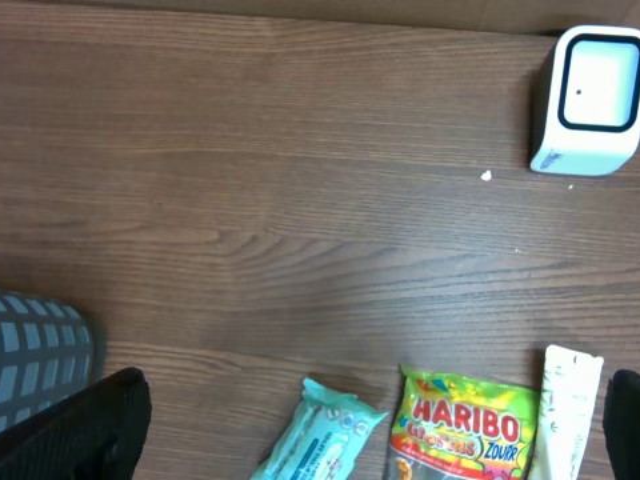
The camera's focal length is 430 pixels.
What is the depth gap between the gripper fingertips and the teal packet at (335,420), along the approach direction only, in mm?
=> 210 mm
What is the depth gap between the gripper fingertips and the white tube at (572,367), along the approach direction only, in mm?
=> 238 mm
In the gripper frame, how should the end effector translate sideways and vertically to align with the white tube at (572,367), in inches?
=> 7.4 in right, 8.2 in down
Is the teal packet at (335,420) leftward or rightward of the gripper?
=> left
